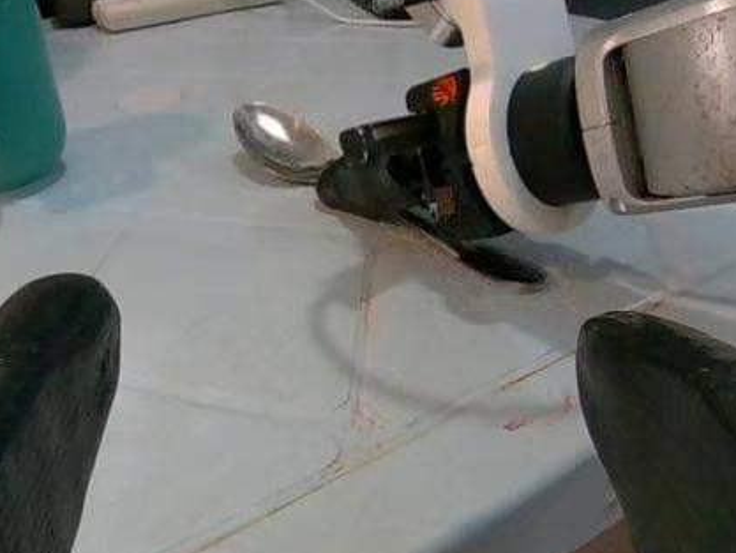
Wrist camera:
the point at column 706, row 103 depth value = 18.1 centimeters
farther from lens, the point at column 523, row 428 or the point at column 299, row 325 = The point at column 299, row 325
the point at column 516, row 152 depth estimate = 22.6 centimeters
